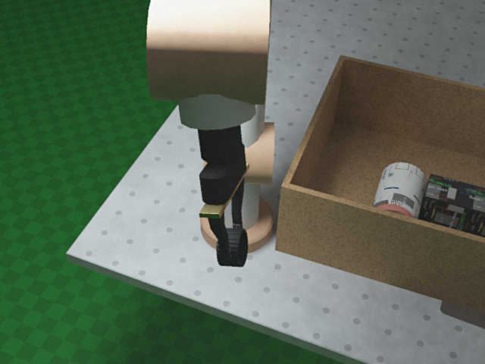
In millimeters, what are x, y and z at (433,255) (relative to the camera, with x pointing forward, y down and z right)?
(1095, 121, 313)

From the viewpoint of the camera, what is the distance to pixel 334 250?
1172 millimetres

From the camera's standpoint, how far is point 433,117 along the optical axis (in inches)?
54.50

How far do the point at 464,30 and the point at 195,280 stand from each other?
104.9 cm

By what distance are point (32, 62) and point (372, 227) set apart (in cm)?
229.2

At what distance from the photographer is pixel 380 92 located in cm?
138.7

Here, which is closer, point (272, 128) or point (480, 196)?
point (272, 128)

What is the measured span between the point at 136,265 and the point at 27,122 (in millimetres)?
1700

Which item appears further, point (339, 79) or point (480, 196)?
point (339, 79)

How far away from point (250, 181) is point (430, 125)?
49.4 centimetres

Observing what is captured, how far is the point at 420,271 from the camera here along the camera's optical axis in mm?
1131

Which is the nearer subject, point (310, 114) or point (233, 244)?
point (233, 244)

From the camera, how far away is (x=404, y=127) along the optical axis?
4.681 ft

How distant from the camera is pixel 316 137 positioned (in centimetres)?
127.8

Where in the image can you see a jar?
(401,189)

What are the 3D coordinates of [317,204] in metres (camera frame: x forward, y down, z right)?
(1.108, 0.037, 0.123)

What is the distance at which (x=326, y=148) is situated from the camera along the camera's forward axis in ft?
4.663

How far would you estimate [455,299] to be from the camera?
1149 millimetres
